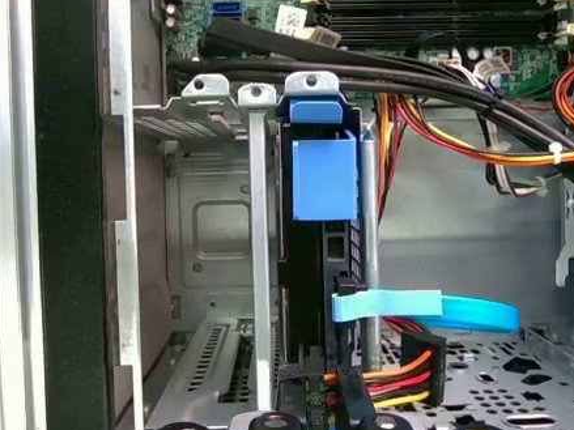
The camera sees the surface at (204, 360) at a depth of 25.4 cm.
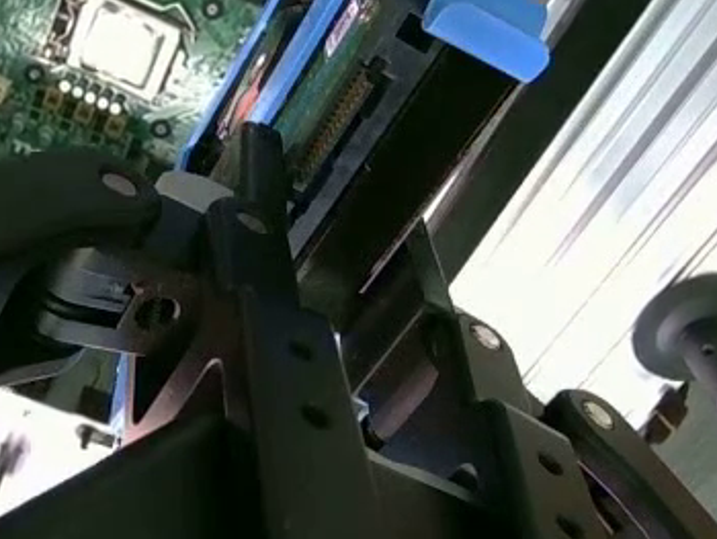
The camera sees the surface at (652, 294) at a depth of 54.5 cm.
